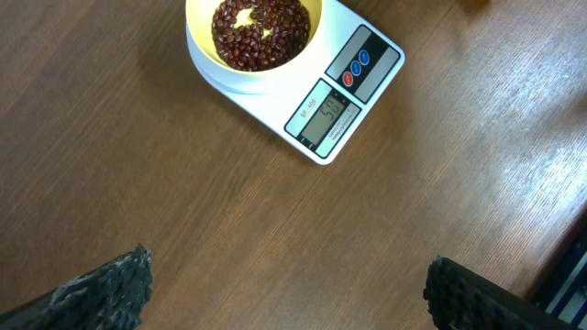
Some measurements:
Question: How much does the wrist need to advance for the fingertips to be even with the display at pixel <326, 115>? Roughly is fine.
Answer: approx. 9 in

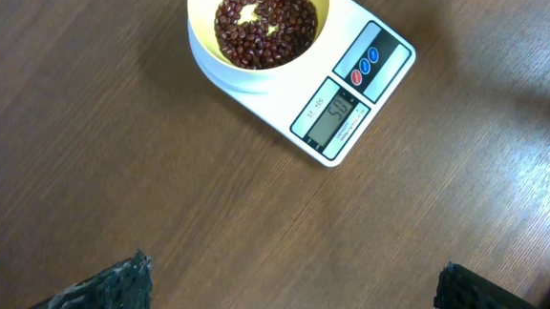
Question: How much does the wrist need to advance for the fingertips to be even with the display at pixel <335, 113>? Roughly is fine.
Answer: approx. 9 in

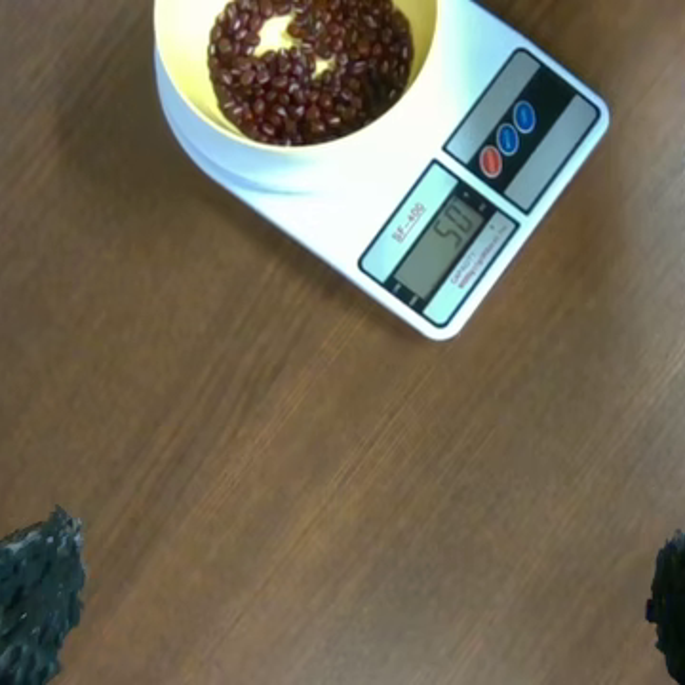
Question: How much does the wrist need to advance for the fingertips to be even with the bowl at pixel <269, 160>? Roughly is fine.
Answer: approx. 8 in

